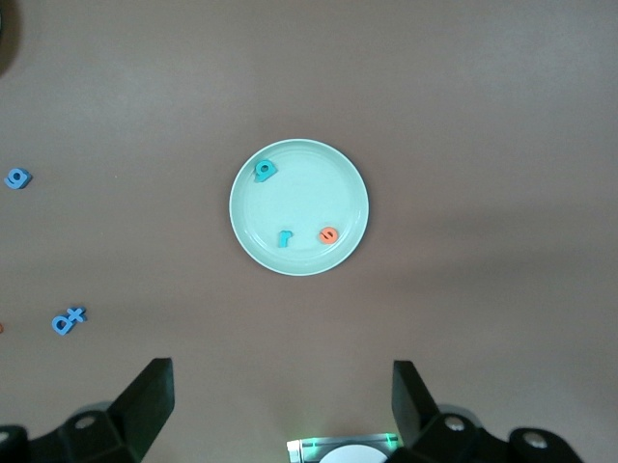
Next, the distance between the spot at <294, 106> and the spot at <191, 377>. [mm] Roughly is fine. 475
Not the pixel distance, the real one: how far is the spot at <62, 225> from the spot at <127, 22>, in mm? Roughly is fine. 315
how far away is the spot at <40, 61> from the camera in this shot
[mm] Roughly is fine. 518
is the spot at <500, 430> closer than 400 mm to the camera Nope
Estimate the distance between the camera and the spot at <191, 377>. [mm] Roughly is fine. 635
